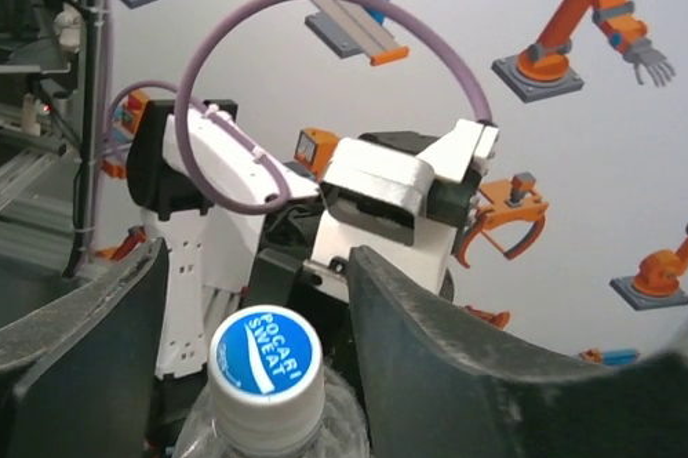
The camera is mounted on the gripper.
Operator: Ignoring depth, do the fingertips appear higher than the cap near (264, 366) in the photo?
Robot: yes
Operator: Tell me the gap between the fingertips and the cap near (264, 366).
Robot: 30 mm
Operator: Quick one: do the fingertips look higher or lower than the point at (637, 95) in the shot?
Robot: lower
